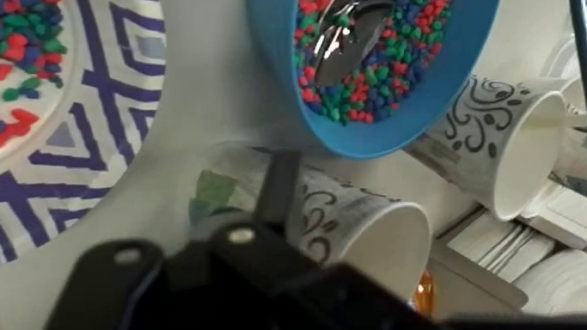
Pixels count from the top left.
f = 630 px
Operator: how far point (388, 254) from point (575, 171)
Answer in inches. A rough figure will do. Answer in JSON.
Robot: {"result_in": 12}
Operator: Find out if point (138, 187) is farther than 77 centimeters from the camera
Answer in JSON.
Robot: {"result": false}
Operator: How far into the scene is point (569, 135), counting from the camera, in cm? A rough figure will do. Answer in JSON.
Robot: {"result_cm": 52}
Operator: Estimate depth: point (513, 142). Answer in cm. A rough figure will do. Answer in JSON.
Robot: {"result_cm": 38}
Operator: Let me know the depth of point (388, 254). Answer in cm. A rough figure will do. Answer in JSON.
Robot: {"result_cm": 33}
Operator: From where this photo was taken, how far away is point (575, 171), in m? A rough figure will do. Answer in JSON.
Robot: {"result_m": 0.55}
